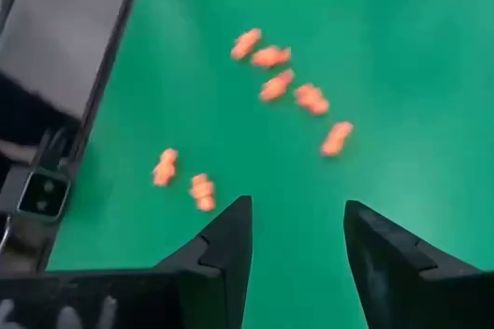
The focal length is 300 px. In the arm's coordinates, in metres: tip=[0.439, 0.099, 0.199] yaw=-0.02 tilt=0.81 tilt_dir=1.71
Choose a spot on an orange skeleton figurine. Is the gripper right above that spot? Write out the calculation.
Orange skeleton figurine: at (248, 38)
Spot straight below the gripper: (314, 267)
Offset right in the image: about -0.059 m
Offset up in the image: about 0.240 m
Image right, in the arm's axes = (cos(yaw), sin(yaw)) = (cos(-0.02), sin(-0.02)) = (1.000, -0.020)
Image up, in the arm's axes = (-sin(yaw), cos(yaw)) = (0.020, 1.000)
Move = offset right * image right + offset up * image up = -0.059 * (1.000, -0.020) + 0.240 * (0.020, 1.000) = (-0.054, 0.241) m
Goal = tip + move = (0.439, 0.099) + (-0.054, 0.241) = (0.385, 0.340) m
Distance to move = sqrt((-0.054)^2 + 0.241^2) = 0.247 m
Lined up (within 0.02 m)? 0.247 >= 0.02, so no
